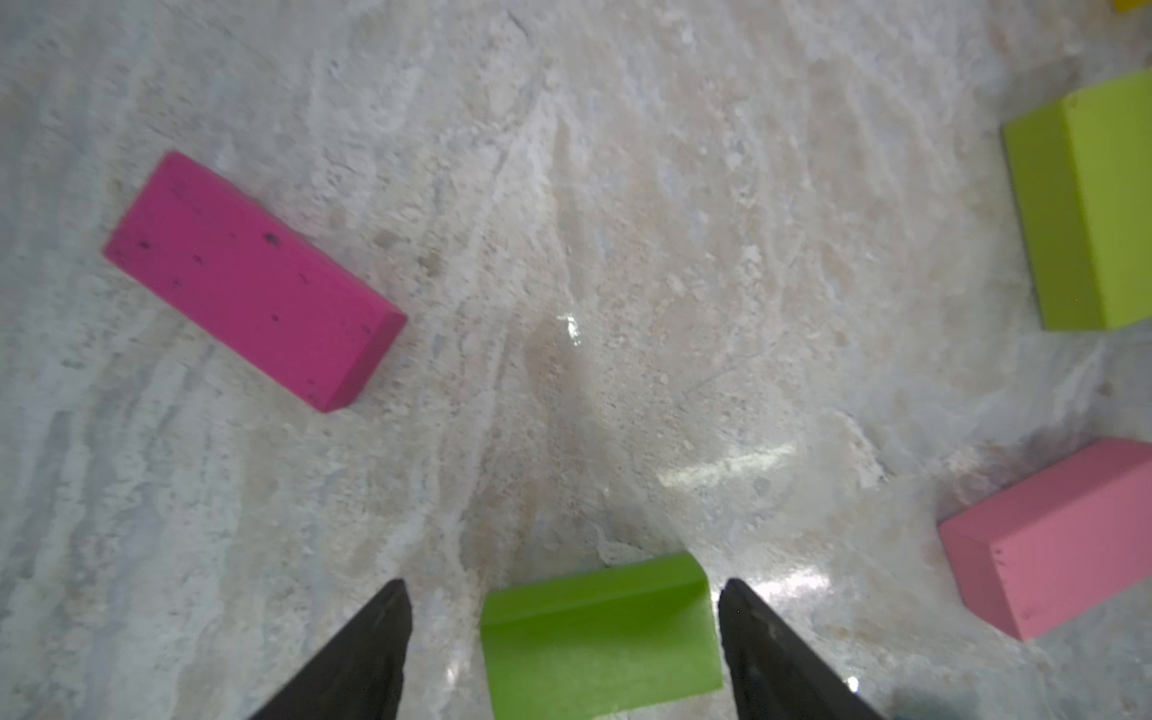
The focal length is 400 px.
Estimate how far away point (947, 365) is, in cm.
12.1
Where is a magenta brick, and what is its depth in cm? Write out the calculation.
Location: (201, 246)
Edges: (216, 337), (292, 231)
Size in the image = sqrt((292 - 216)**2 + (337 - 231)**2) = 130 px
Physical size ~ 2.9 cm
Depth = focal length * physical size / size in the image = 400 * 2.9 / 130 = 8.9 cm
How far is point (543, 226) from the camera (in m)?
0.112
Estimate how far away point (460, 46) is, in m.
0.108
